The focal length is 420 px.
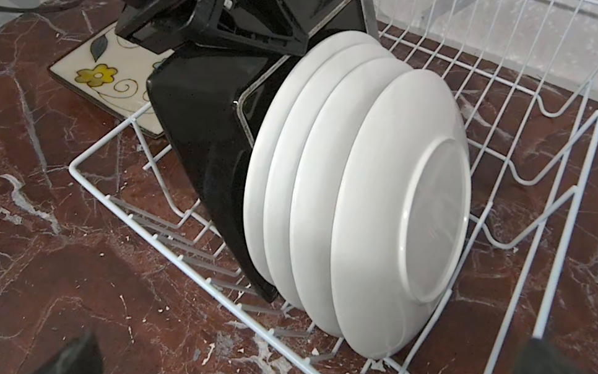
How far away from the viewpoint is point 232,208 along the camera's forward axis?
0.916ft

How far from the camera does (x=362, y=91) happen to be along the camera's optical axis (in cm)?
24.8

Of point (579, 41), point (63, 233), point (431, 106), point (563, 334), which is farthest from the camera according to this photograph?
point (579, 41)

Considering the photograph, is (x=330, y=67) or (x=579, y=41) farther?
(x=579, y=41)

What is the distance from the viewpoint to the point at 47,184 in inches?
18.41

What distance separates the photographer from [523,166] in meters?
0.46

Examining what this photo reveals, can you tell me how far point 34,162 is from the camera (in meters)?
0.49

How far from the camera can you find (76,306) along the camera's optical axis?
0.40 meters

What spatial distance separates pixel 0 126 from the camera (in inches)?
20.34

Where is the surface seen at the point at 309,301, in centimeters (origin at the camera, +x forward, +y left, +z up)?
(26.3, -0.6, -6.2)

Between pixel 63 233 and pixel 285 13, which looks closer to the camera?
pixel 285 13

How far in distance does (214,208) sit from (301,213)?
6.9cm

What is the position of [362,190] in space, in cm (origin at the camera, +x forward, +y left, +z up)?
(23.8, -3.5, -0.1)

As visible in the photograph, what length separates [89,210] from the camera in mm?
449

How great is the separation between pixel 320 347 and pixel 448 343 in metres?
0.10

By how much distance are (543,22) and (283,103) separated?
0.44m

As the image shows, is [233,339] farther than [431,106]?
Yes

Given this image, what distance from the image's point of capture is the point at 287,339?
37.4cm

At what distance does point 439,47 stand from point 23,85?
576 mm

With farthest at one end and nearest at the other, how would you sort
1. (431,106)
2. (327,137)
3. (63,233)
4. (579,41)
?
(579,41)
(63,233)
(431,106)
(327,137)

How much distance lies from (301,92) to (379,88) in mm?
48

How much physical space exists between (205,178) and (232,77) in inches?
2.53

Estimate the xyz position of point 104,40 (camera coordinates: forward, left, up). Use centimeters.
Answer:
(56.1, 27.1, 19.2)
